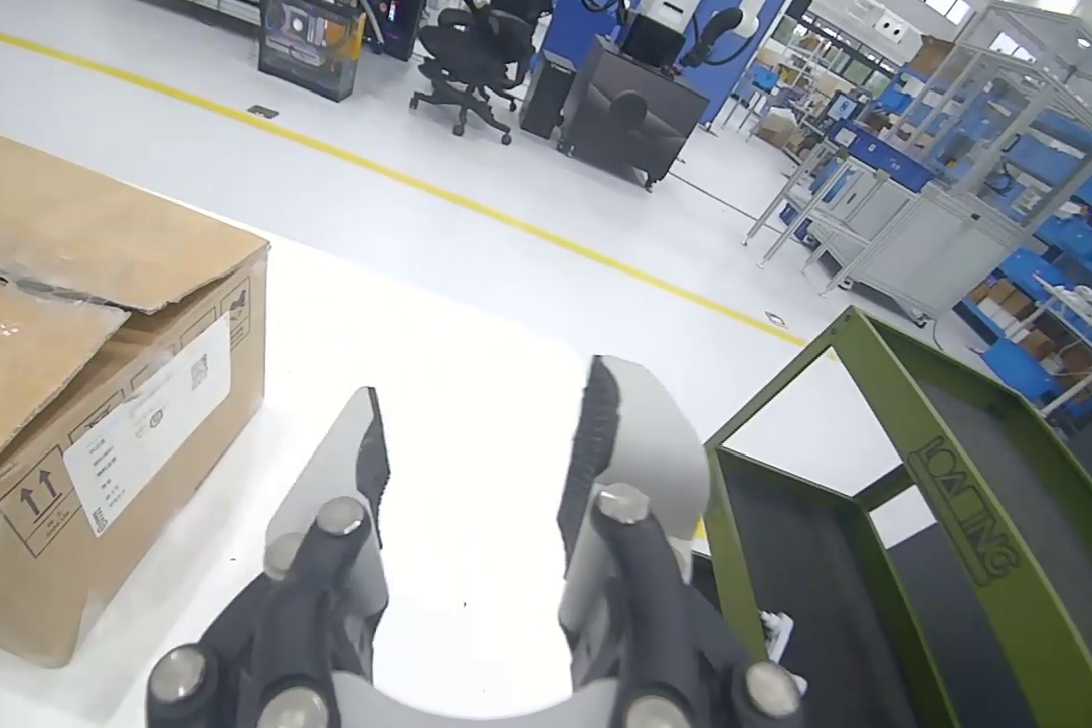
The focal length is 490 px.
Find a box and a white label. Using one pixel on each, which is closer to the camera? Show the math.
Box: at (64, 330), depth ≈ 22.5 cm
White label: at (127, 448), depth ≈ 26.6 cm
Compare the depths: 22.5 < 26.6
Closer to the camera: box
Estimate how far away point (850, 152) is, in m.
2.766
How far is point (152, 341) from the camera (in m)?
0.255
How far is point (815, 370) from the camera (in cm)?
241.8
